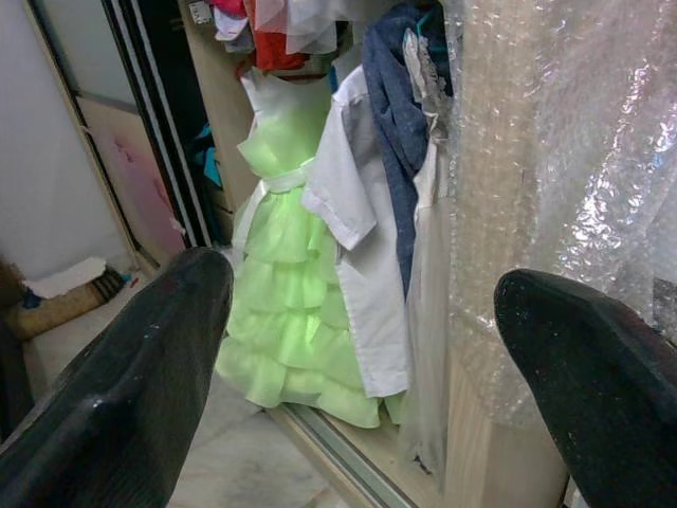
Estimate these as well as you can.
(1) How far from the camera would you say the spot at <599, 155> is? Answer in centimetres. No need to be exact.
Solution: 29 cm
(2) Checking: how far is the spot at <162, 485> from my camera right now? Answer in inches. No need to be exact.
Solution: 3 in
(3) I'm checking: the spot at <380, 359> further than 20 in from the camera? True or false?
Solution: True
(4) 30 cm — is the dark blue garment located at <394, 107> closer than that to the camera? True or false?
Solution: False
